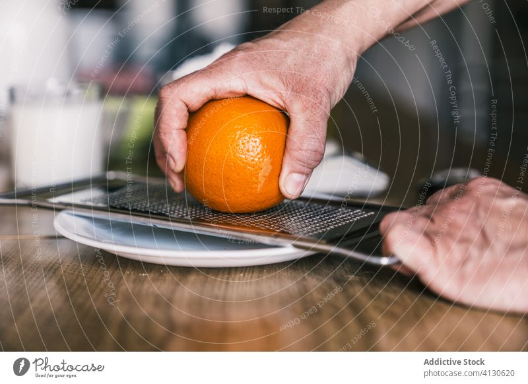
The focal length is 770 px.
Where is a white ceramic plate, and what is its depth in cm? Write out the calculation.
Pixel: (168, 244)
Opposite edges: (55, 228), (311, 254)
Size in the image = √((311 - 55)² + (254 - 228)²) = 257 px
Real size ≈ 17.2 cm
Distance from the camera = focal length · real size / size in the image = 770 · 17.2 / 257 = 51.5 cm
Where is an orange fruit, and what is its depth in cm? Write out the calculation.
Pixel: (236, 154)
Opposite edges: (230, 211), (243, 96)
Size in the image = √((243 - 230)² + (211 - 96)²) = 116 px
Real size ≈ 8.3 cm
Distance from the camera = focal length · real size / size in the image = 770 · 8.3 / 116 = 55.1 cm
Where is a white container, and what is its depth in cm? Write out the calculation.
Pixel: (55, 134)
Opposite edges: (37, 186), (70, 86)
Size in the image = √((70 - 37)² + (186 - 86)²) = 105 px
Real size ≈ 10.4 cm
Distance from the camera = focal length · real size / size in the image = 770 · 10.4 / 105 = 76.3 cm
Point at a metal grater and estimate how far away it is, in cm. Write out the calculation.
Pixel: (260, 221)
Opposite edges: (88, 199), (371, 215)
Size in the image = √((371 - 88)² + (215 - 199)²) = 283 px
Real size ≈ 21.2 cm
Distance from the camera = focal length · real size / size in the image = 770 · 21.2 / 283 = 57.7 cm
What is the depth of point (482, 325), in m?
0.460
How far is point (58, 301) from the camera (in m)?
0.482
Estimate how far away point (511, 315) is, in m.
0.467
